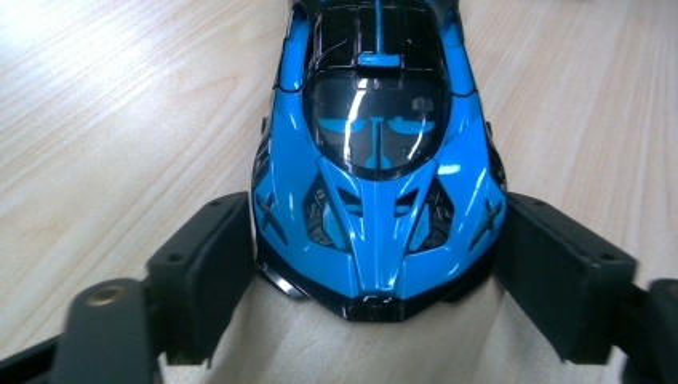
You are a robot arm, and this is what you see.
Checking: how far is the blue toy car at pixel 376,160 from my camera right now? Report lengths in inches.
roughly 3.3 inches
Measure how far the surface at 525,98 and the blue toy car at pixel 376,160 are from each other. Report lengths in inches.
roughly 3.7 inches
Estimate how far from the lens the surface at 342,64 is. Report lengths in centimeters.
roughly 9.2 centimeters
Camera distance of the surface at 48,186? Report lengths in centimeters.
roughly 11.7 centimeters
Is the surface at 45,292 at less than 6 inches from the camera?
yes
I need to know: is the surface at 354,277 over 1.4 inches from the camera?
yes
